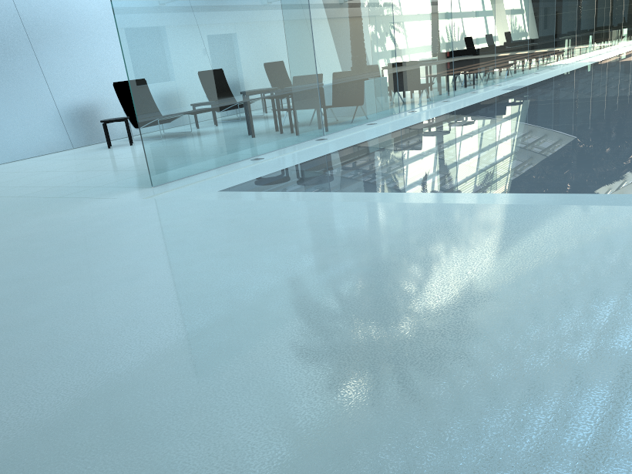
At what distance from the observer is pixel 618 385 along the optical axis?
2.46m

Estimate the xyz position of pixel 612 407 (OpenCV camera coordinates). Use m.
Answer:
(1.07, 0.60, 2.32)

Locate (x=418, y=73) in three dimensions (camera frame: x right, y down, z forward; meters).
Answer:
(2.11, -3.27, 14.52)

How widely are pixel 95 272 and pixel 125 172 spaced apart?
543cm

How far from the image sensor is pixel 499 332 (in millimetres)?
3081

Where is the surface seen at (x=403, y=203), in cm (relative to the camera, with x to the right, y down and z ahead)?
(76, -28, 597)

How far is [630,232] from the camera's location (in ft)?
14.3

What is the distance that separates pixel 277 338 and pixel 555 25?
22.1 m

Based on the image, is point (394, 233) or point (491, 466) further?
point (394, 233)

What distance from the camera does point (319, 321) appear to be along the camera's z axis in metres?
3.49

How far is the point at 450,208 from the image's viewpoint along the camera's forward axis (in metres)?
5.60

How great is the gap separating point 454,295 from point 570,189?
2822 millimetres

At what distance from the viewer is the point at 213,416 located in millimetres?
2622

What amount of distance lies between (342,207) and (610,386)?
3.84 meters

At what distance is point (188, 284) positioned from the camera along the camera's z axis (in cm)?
441

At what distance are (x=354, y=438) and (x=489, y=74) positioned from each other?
1694 cm

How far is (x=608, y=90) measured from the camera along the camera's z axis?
1394 cm

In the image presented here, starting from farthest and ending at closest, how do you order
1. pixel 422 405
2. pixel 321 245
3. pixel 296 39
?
pixel 296 39 > pixel 321 245 > pixel 422 405

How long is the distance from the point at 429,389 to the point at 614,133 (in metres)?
7.09

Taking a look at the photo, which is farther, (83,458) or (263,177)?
(263,177)

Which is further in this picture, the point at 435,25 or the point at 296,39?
the point at 435,25

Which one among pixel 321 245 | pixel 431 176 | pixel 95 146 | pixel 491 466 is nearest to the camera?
pixel 491 466

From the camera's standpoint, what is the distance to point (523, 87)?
17.1m
